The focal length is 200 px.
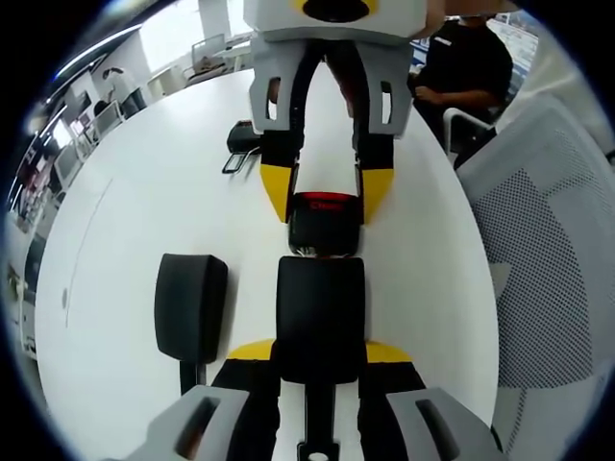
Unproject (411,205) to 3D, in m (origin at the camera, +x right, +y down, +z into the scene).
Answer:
(0.086, -0.038, 0.170)

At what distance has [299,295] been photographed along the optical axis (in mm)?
106

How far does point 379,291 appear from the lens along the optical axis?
0.138 metres

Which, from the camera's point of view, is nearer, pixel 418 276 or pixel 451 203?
pixel 418 276

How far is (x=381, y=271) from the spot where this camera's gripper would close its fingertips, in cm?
6.5

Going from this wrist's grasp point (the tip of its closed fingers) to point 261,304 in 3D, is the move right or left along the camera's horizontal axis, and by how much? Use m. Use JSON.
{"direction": "left", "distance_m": 0.042}

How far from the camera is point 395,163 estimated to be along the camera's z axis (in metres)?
0.194

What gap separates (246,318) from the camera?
12.9cm

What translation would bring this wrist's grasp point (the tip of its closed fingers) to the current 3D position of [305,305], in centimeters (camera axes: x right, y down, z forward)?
(-1.0, -2.7, -1.2)

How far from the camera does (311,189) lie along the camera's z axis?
0.579 feet

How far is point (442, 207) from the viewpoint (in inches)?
6.69

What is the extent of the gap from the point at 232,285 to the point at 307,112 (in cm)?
24.3

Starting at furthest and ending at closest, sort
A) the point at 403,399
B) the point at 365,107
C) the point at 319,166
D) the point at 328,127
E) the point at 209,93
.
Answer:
the point at 209,93 > the point at 328,127 > the point at 319,166 > the point at 365,107 > the point at 403,399

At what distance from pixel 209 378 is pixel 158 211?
0.579ft

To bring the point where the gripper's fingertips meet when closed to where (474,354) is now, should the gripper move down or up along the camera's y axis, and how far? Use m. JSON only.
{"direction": "down", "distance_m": 0.029}

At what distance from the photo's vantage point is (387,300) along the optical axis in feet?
0.442

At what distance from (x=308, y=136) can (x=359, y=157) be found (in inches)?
5.01

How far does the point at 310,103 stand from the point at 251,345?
316mm

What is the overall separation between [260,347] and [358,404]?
7.8cm

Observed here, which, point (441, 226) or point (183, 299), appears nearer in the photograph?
point (183, 299)

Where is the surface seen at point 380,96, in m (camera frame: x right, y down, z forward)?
(0.035, -0.085, 0.089)

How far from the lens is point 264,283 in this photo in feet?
0.460

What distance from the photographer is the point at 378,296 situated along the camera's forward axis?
0.136m

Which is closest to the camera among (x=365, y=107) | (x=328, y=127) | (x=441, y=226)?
(x=365, y=107)

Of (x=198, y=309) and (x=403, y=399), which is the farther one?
(x=198, y=309)

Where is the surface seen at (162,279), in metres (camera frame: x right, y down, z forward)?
(-0.107, 0.023, 0.111)

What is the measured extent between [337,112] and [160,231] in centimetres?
26.5
